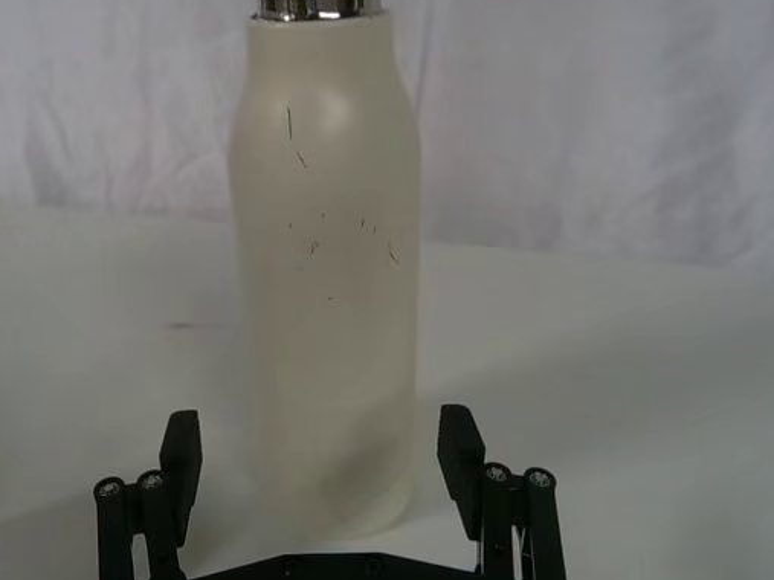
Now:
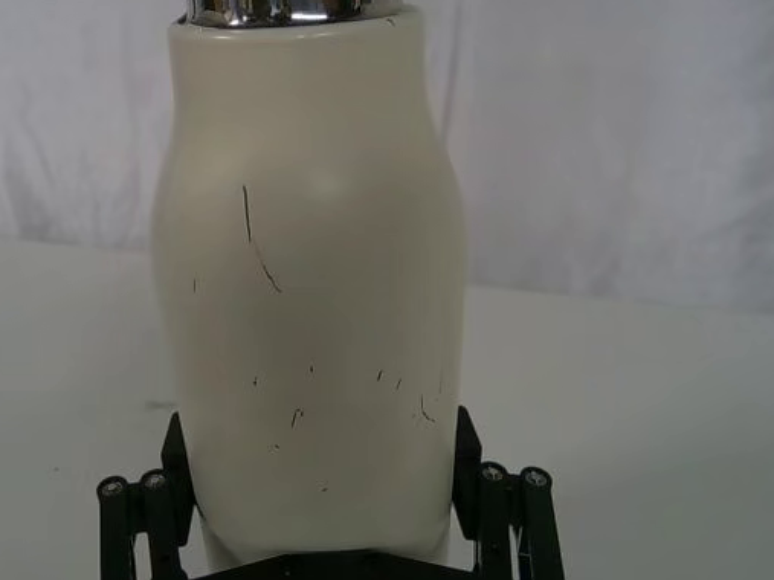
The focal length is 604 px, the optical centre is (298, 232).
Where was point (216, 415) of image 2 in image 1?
[265, 251]
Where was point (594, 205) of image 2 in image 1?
[537, 178]
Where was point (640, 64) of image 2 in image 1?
[572, 62]
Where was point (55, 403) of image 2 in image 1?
[93, 328]
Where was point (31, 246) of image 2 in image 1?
[52, 212]
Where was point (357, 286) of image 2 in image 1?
[351, 167]
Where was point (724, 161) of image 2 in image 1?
[639, 142]
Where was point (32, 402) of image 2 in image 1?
[73, 327]
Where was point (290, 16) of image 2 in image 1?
[318, 14]
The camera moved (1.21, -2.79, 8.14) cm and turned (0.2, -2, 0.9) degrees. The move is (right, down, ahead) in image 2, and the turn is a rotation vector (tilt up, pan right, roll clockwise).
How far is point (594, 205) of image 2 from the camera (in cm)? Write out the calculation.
In image 1: (537, 178)
Lens distortion: small
Corrected for the turn = (537, 178) rotated by (-0.2, 2, -0.9) degrees = (561, 175)
Parallax in x = 561 - 594 = -33 px
Pixels from centre = 561 - 298 = 263 px
Depth = (focal length × move right - pixels from centre × move ahead) / parallax = (604 × 1.21 - 263 × 8.14) / (-33) = (730.84 - 2140.82) / (-33) = -1409.98 / (-33) = 42.7 cm
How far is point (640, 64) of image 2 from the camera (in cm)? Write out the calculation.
In image 1: (572, 62)
Lens distortion: small
Corrected for the turn = (572, 62) rotated by (-0.2, 2, -0.9) degrees = (595, 57)
Parallax in x = 595 - 640 = -45 px
Pixels from centre = 595 - 298 = 297 px
Depth = (focal length × move right - pixels from centre × move ahead) / parallax = (604 × 1.21 - 297 × 8.14) / (-45) = (730.84 - 2417.58) / (-45) = -1686.74 / (-45) = 37.5 cm
